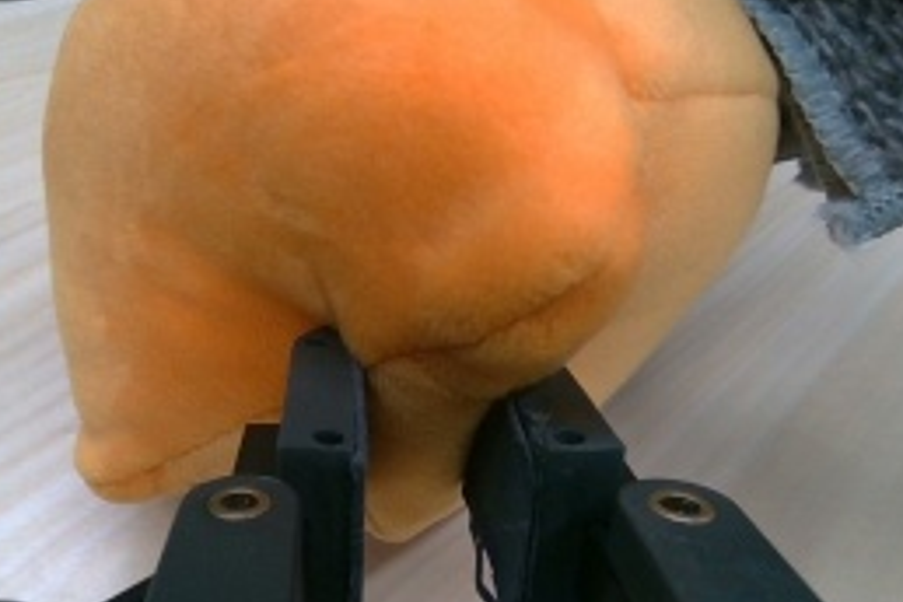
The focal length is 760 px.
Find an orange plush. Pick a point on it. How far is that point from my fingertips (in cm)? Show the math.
Where the fingertips would meet: at (414, 400), depth ~ 11.4 cm
Orange plush: at (414, 134), depth ~ 9.1 cm
Ahead = object depth - fingertip depth = 9.1 - 11.4 = -2.3 cm
Right of the fingertips ~ -0.2 cm
Down from the fingertips ~ -3.3 cm
Total distance = sqrt(ahead**2 + right**2 + down**2) = sqrt((-2.3)**2 + (-0.2)**2 + (-3.3)**2) = 4.0 cm
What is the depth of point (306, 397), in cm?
8.4
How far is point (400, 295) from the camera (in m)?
0.082
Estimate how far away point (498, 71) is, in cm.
9.0
